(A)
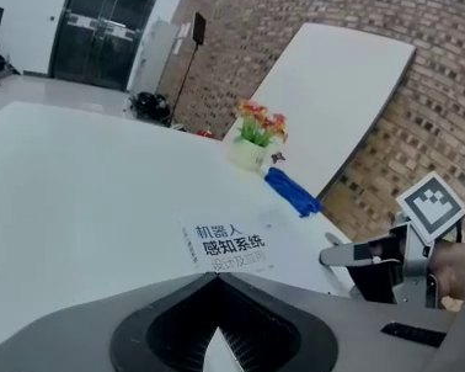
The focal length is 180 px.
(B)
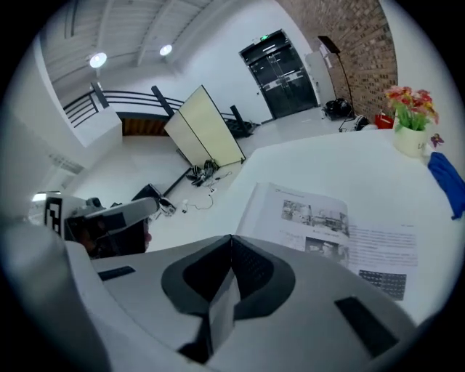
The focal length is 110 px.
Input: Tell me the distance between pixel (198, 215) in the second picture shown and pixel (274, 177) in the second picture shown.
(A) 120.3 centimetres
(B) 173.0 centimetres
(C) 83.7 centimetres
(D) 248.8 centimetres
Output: (B) 173.0 centimetres
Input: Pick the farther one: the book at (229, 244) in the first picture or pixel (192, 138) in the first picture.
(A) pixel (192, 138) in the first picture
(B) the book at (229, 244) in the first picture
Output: (A) pixel (192, 138) in the first picture
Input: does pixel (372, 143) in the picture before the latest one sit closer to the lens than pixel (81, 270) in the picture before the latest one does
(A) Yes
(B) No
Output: (B) No
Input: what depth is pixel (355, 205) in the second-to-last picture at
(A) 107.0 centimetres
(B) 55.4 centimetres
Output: (A) 107.0 centimetres
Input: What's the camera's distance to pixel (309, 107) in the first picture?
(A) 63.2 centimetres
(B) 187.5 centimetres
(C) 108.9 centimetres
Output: (C) 108.9 centimetres
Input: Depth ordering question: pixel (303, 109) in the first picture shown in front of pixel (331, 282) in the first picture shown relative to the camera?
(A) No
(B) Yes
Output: (A) No
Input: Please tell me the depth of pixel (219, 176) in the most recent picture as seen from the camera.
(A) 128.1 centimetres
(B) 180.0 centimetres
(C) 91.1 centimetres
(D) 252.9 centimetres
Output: (D) 252.9 centimetres
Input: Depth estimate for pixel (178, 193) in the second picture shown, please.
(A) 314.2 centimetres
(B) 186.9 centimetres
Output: (A) 314.2 centimetres
